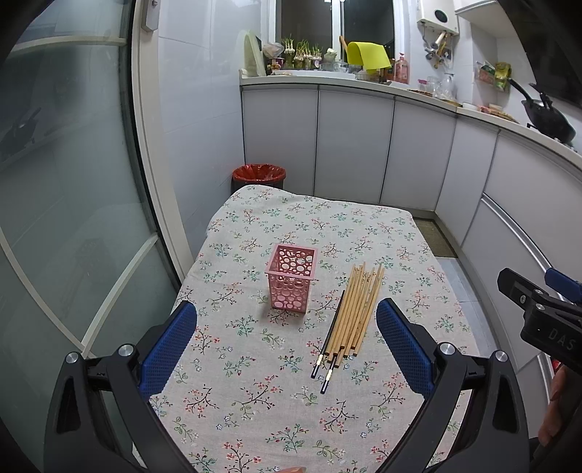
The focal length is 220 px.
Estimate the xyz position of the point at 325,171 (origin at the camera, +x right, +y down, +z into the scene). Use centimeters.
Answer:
(21.2, -37.8, 117.3)

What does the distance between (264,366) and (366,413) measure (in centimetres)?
17.3

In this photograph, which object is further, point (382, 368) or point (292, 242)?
point (292, 242)

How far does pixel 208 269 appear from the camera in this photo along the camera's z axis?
1.554 feet

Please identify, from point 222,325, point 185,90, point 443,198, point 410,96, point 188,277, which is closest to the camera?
point 222,325

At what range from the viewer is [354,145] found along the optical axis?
106.4 cm

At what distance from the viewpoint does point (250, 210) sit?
0.652 metres

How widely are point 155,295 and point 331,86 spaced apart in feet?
3.650

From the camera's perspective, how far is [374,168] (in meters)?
1.118

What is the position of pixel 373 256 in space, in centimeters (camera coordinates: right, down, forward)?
(21.3, 4.0, 52.1)

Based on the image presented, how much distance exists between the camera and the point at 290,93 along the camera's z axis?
3.097 feet

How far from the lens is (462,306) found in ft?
2.351

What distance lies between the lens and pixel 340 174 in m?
1.169

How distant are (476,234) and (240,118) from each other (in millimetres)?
1306

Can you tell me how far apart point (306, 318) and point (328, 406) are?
16.8cm

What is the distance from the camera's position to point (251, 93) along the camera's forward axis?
37.93 inches

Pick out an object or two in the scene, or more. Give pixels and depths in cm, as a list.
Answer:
- table [255,397]: 26.5 cm

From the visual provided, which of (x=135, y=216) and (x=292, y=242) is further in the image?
(x=292, y=242)
